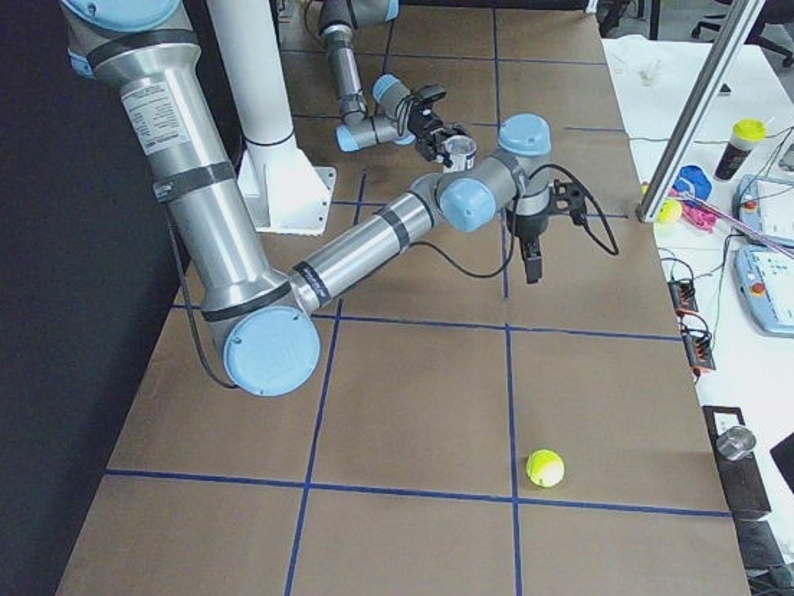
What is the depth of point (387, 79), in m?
1.377
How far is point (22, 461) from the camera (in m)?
0.932
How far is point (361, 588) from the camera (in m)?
0.916
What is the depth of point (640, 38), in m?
2.207
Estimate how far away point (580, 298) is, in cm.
128.7
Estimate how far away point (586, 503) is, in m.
1.002
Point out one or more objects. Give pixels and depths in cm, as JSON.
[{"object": "small metal cup", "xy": [735, 442], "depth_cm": 108.1}, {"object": "orange black circuit board", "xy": [701, 356], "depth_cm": 127.6}, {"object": "blue cloth", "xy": [689, 179], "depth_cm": 167.3}, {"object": "aluminium frame post", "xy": [737, 28], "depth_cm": 102.5}]
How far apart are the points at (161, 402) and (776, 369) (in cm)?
142.5
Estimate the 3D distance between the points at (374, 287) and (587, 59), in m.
1.316
